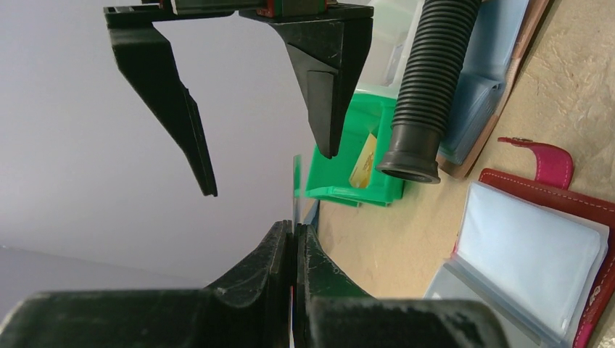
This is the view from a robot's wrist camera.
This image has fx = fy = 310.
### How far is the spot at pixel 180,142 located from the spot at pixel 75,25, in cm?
~66.7 centimetres

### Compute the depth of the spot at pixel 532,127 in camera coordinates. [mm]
~212 millimetres

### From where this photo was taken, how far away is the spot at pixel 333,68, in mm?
~175 millimetres

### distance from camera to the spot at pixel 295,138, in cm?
~77.5 centimetres

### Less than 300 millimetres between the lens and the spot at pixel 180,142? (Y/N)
Y

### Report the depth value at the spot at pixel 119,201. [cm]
~78.1 centimetres

